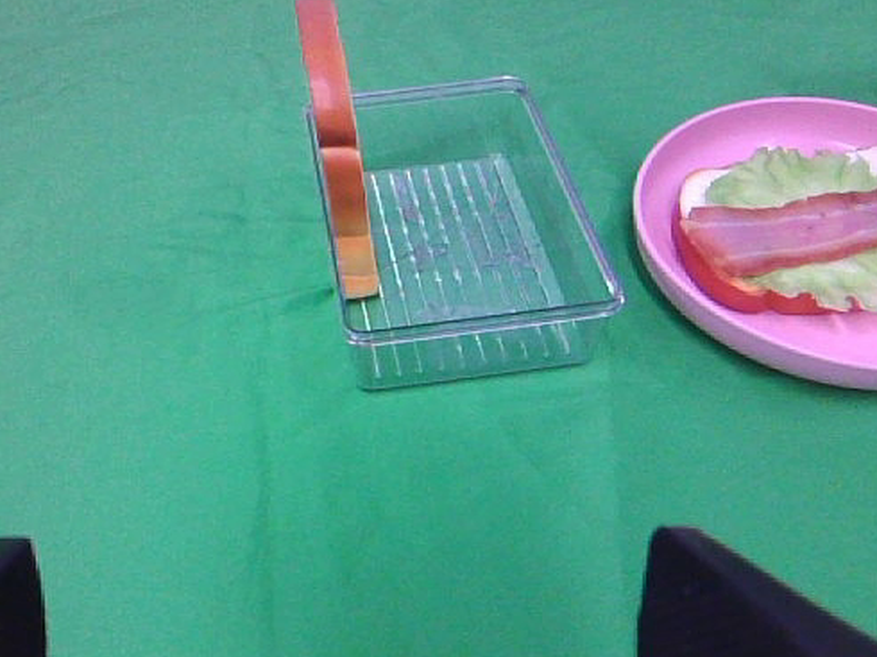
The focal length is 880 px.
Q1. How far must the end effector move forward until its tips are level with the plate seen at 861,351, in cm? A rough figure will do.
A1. 31

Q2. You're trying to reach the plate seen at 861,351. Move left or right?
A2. right

